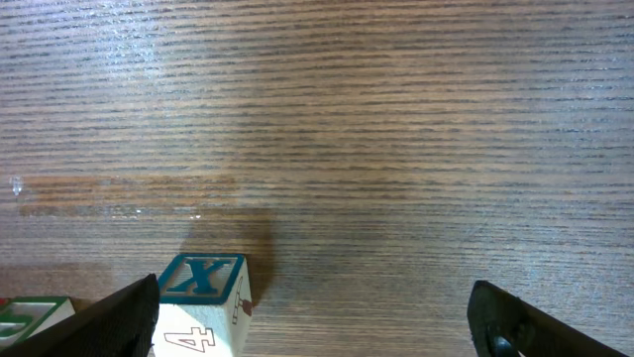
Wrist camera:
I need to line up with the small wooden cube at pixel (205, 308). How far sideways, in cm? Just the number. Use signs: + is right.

-3.5

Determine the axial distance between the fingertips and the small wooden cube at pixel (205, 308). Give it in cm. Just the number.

0.5

